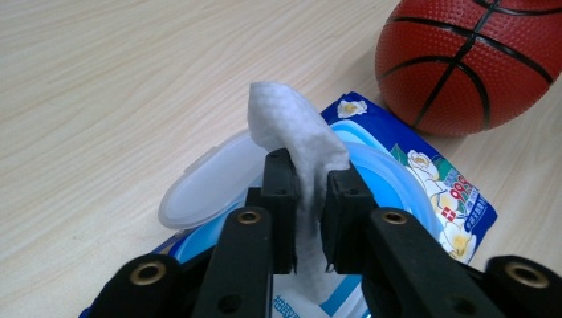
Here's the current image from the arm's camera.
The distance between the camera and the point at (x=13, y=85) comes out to 25.2 cm.
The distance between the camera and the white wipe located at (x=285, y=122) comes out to 9.6 cm.
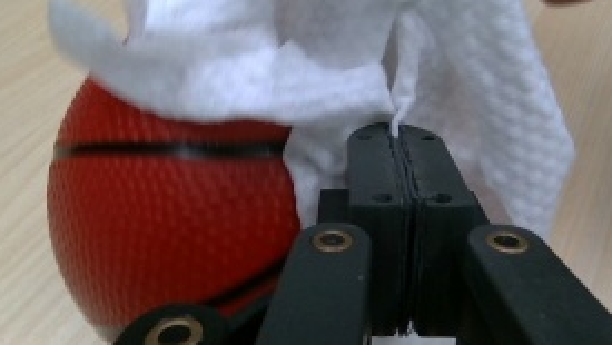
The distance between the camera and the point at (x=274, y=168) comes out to 10.2 cm.
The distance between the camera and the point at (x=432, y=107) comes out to 11.5 cm.
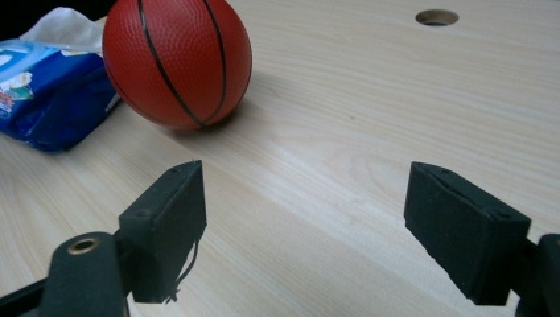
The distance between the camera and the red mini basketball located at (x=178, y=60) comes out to 20.5 cm.
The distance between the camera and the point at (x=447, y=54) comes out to 30.8 cm.
